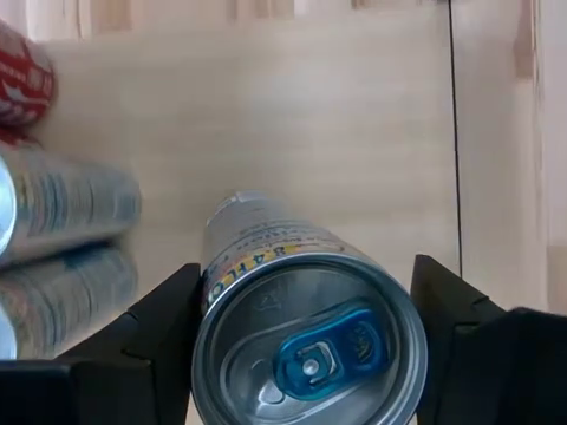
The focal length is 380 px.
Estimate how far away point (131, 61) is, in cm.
26.8
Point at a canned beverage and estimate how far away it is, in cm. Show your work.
Position in the image: (311, 352)
Opposite edges: (203, 308), (414, 308)
Size in pixels = 414 − 203 = 211 px
Physical size ≈ 4.5 cm
Distance from the camera = focal length × physical size ÷ size in pixels = 380 × 4.5 ÷ 211 = 8.1 cm
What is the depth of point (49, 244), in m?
0.167
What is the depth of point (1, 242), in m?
0.137
